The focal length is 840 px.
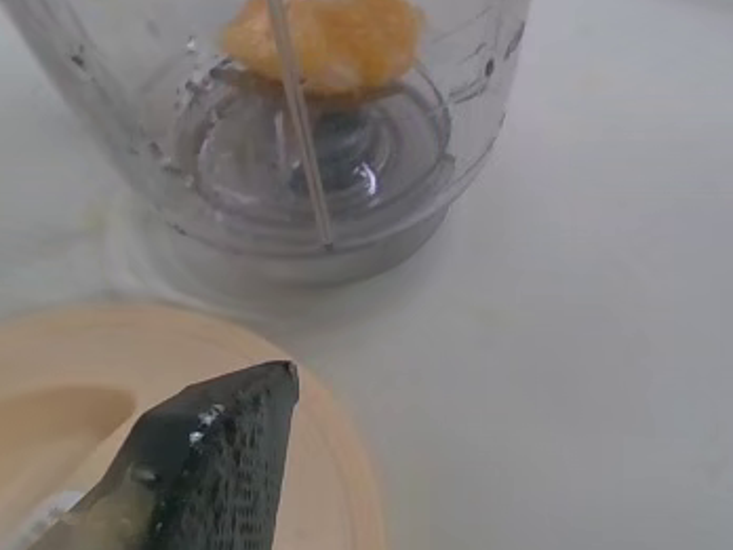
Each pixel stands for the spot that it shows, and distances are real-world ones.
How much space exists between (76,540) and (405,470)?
5.06 inches

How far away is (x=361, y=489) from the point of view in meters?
0.163

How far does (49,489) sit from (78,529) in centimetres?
12.4

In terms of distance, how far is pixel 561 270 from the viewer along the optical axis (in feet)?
0.715

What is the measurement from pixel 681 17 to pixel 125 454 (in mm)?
272

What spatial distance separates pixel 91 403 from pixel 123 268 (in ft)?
0.188

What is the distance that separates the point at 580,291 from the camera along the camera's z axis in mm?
213

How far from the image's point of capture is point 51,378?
193 mm

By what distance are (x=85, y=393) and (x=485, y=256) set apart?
10.5 cm

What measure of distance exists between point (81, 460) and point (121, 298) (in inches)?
2.26

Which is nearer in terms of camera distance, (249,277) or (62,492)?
(62,492)

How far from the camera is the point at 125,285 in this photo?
0.763ft

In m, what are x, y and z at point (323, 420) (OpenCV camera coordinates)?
(-0.009, 0.030, 0.173)

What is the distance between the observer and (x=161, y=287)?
0.230m

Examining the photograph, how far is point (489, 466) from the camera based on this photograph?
184 millimetres

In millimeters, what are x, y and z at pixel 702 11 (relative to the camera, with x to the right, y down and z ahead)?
(120, -95, 288)

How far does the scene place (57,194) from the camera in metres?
0.258

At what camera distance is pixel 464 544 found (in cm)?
17.3

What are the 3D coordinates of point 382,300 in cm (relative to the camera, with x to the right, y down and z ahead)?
(0.5, 0.7, 21.8)
